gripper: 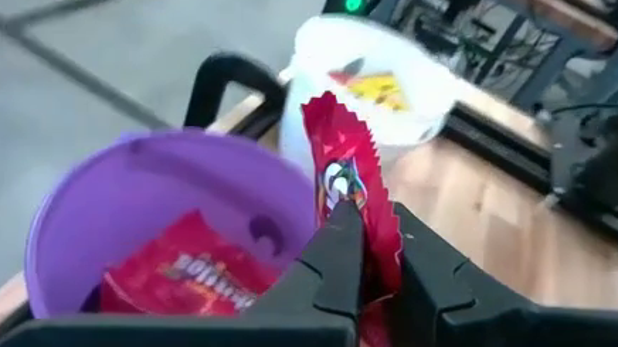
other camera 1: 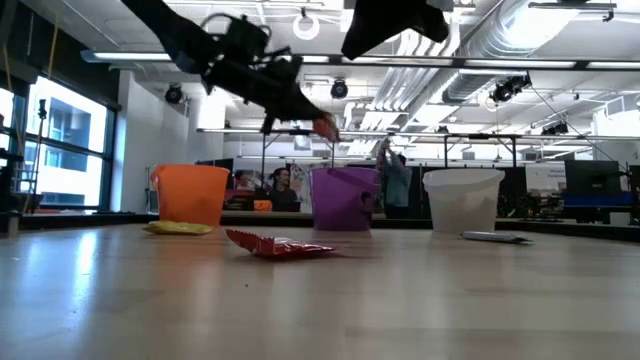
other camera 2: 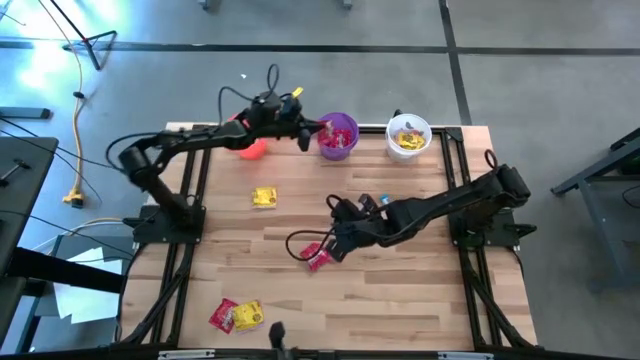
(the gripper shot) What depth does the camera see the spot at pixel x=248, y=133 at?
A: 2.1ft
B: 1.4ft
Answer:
B
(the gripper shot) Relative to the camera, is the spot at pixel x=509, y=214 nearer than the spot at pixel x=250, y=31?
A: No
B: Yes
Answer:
B
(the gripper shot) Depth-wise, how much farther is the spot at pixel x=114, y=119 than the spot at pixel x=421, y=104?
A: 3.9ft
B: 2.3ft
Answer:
A
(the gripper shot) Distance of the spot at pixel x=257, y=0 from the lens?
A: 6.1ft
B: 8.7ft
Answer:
B
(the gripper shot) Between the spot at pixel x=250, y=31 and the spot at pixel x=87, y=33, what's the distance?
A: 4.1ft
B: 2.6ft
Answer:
B
